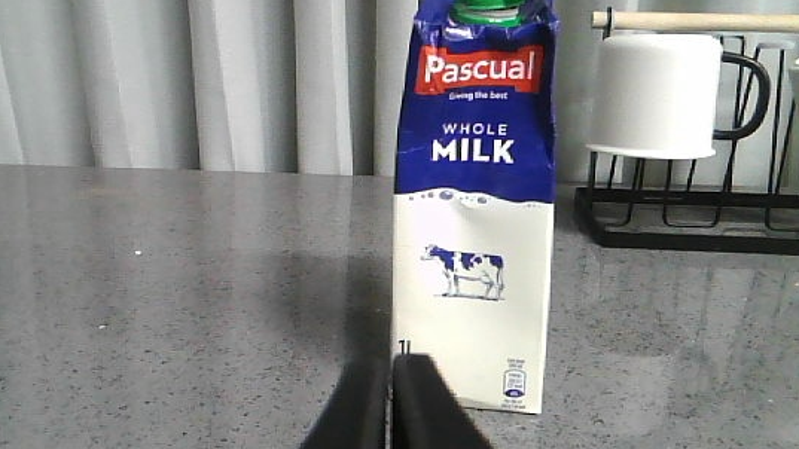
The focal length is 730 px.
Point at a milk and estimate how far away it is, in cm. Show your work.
Pixel: (472, 192)
Endpoints: (395, 189), (554, 196)
Size in the image = sqrt((554 - 395)^2 + (196 - 189)^2) = 159 px
True size ≈ 7.0 cm
Depth = focal length * true size / size in the image = 730 * 7.0 / 159 = 32.1 cm
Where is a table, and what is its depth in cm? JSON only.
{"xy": [106, 350], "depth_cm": 40.8}
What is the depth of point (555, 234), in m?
0.61
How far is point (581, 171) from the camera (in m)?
0.79
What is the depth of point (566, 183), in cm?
77.9
